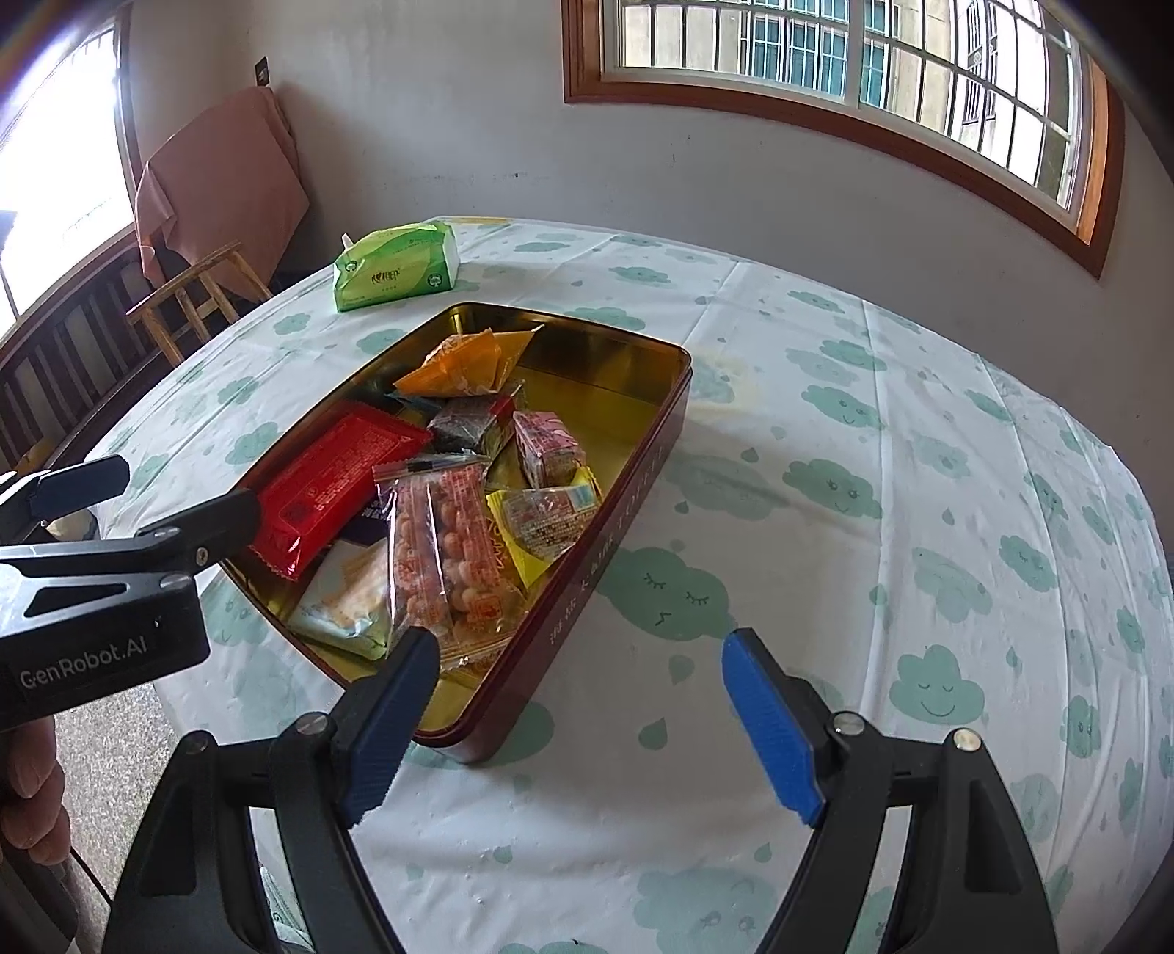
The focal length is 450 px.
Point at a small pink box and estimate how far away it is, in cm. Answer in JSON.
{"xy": [546, 444], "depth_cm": 21.1}
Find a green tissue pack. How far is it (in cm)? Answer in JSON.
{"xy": [395, 267], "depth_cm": 39.0}
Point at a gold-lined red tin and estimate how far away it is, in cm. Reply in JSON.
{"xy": [623, 507], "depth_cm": 19.2}
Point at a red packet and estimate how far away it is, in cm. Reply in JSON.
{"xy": [330, 485], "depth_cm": 20.3}
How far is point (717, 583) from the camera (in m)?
0.206
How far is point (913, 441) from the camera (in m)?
0.271
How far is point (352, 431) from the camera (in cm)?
22.8
